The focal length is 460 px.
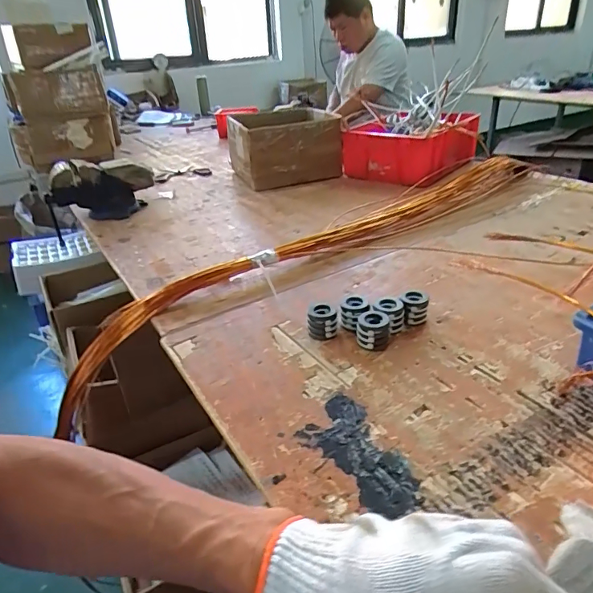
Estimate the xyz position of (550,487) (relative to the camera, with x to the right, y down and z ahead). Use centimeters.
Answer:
(26.2, 19.7, 47.2)

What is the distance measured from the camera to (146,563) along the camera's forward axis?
27.9 cm

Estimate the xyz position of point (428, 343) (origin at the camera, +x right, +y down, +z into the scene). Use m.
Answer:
(0.205, 0.073, 0.709)

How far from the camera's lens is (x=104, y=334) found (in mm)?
844

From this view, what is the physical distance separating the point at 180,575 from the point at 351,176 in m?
1.428

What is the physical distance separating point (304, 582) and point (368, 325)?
0.469m

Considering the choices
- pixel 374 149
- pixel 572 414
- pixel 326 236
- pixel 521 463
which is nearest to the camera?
pixel 521 463

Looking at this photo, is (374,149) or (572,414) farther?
(374,149)

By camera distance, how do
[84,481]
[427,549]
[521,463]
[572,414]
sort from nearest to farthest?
1. [427,549]
2. [84,481]
3. [521,463]
4. [572,414]

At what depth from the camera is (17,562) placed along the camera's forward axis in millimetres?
302

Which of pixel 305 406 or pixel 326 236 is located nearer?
pixel 305 406

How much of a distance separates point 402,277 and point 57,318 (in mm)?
1007

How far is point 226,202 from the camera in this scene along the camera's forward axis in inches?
55.47

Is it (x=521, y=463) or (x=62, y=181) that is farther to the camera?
(x=62, y=181)

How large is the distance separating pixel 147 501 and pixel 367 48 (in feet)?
8.423

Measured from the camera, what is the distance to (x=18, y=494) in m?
0.288

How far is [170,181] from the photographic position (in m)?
1.664

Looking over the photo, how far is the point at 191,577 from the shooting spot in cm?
26.8

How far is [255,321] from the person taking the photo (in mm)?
788

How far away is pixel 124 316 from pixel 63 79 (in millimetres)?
1674

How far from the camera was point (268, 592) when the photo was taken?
248 mm

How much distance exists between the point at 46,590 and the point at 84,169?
3.696 feet

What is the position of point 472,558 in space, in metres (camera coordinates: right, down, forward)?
(0.083, 0.124, 0.217)
